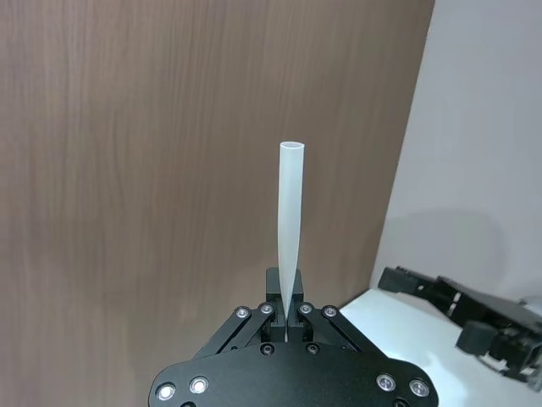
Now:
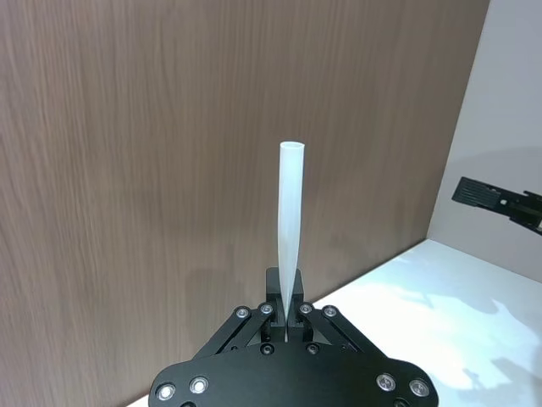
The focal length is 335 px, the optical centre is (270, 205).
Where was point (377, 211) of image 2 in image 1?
[322, 267]
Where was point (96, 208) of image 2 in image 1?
[36, 290]
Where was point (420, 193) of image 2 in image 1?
[362, 248]
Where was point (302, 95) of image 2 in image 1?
[250, 169]
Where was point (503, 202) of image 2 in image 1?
[420, 287]
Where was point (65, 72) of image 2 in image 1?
[14, 165]
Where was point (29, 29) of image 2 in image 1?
out of view
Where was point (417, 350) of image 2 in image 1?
out of view
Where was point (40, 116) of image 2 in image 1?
out of view
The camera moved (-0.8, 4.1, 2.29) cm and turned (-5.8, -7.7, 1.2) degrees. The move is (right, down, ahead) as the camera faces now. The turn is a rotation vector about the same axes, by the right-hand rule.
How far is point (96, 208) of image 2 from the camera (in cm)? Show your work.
In image 1: (36, 290)
Lens distortion: small
Corrected for the turn = (36, 290) rotated by (5.8, 7.7, -1.2) degrees = (103, 254)
Disparity in y = 254 − 208 = 46 px
Pixels from centre = 254 − 205 = 49 px
Depth = (focal length × move down − pixels from centre × move ahead) / disparity = (335 × 4.1 − 49 × 2.29) / 46 = (1373.5 − 112.21) / 46 = 1261.29 / 46 = 27.4 cm
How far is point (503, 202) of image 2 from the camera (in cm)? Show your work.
In image 1: (420, 287)
Lens distortion: small
Corrected for the turn = (420, 287) rotated by (5.8, 7.7, -1.2) degrees = (476, 253)
Disparity in y = 253 − 202 = 51 px
Pixels from centre = 253 − 205 = 48 px
Depth = (focal length × move down − pixels from centre × move ahead) / disparity = (335 × 4.1 − 48 × 2.29) / 51 = (1373.5 − 109.92) / 51 = 1263.58 / 51 = 24.8 cm
